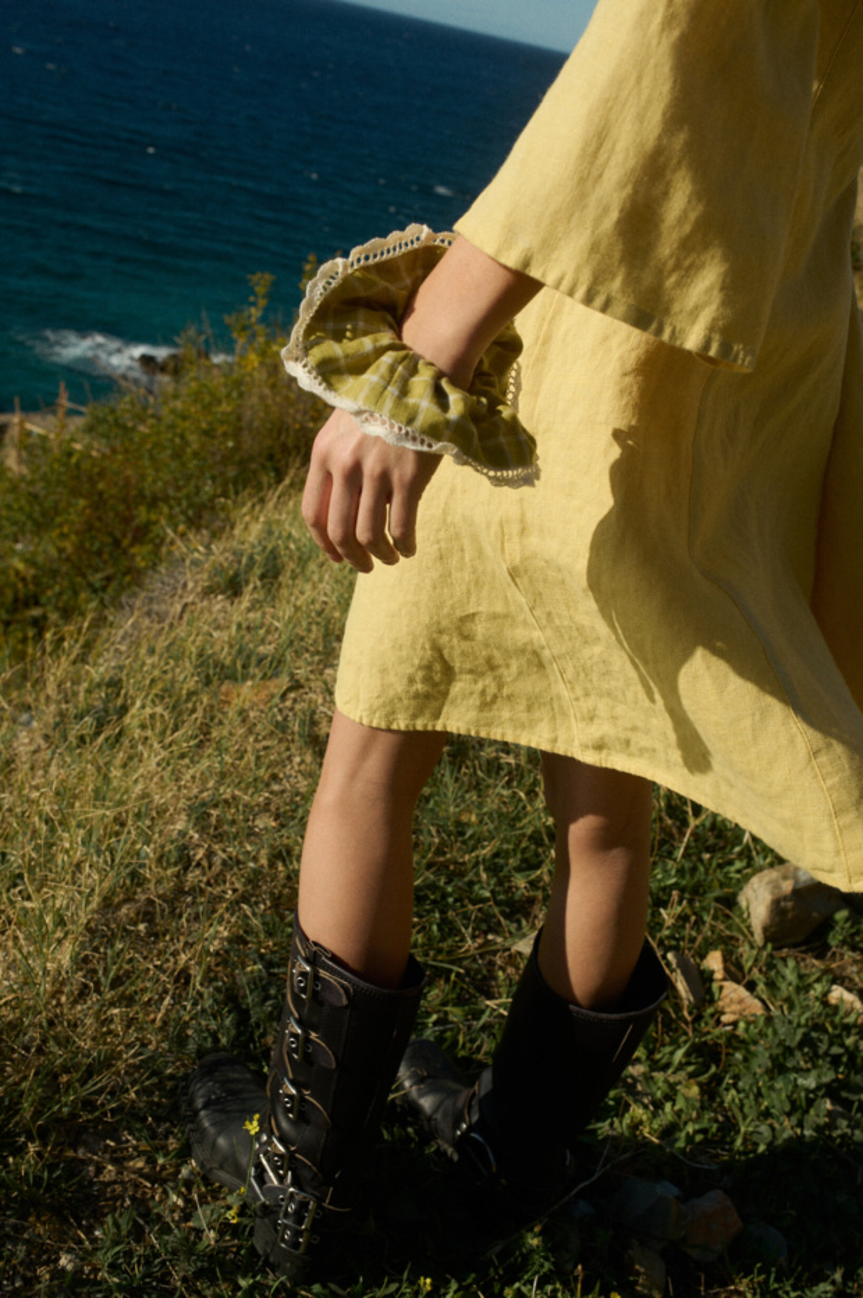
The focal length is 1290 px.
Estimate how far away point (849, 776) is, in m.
0.940
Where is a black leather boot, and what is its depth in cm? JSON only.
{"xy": [305, 1107], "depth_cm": 124.7}
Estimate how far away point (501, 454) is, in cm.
90.4
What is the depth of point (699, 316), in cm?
83.2
